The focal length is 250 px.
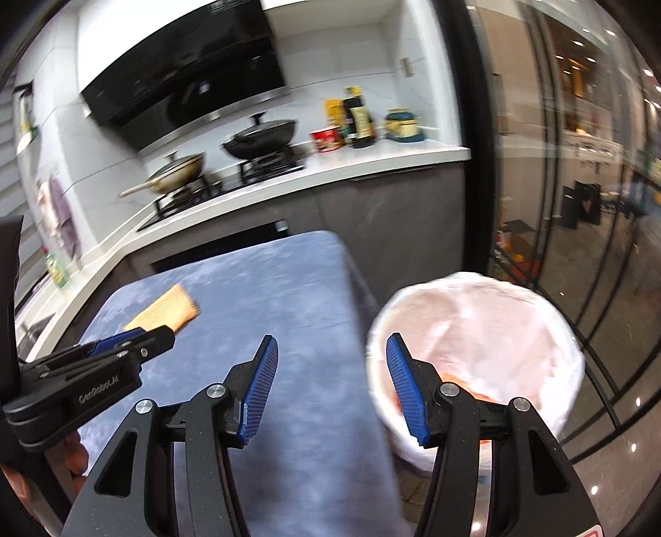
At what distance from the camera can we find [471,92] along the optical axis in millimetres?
561

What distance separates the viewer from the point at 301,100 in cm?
102.2

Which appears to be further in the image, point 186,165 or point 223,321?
point 186,165

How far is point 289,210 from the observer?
2.565 feet

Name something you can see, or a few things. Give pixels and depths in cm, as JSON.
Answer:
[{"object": "white-lined trash bin", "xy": [537, 314], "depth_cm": 25.1}]

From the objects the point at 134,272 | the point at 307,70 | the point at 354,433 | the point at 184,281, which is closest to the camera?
the point at 354,433

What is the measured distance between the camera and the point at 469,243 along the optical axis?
0.885 m

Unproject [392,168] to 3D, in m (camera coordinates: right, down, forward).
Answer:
(0.186, -0.335, 0.719)

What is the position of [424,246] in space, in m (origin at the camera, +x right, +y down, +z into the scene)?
(0.337, -0.116, 0.893)

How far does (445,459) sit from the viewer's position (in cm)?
4.6

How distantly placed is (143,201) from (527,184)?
5.431 feet

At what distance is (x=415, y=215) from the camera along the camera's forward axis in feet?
2.696

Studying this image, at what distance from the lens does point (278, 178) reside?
77.2cm

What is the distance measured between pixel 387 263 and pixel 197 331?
28.06 inches

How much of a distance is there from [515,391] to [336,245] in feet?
1.331

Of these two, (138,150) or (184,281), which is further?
(138,150)

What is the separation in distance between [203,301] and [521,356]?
528 mm

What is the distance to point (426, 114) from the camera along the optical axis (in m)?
0.826
